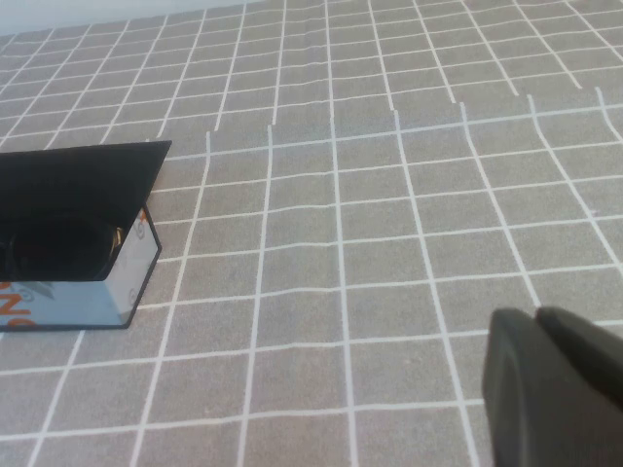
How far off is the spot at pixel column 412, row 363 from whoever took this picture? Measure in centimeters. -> The camera is 28.1 cm from the spot at pixel column 412, row 363.
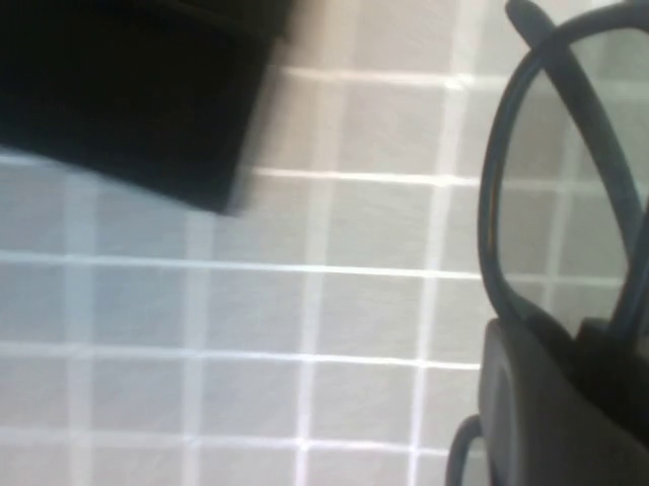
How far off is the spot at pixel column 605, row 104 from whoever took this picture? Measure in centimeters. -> The camera is 23.8 cm from the spot at pixel column 605, row 104.
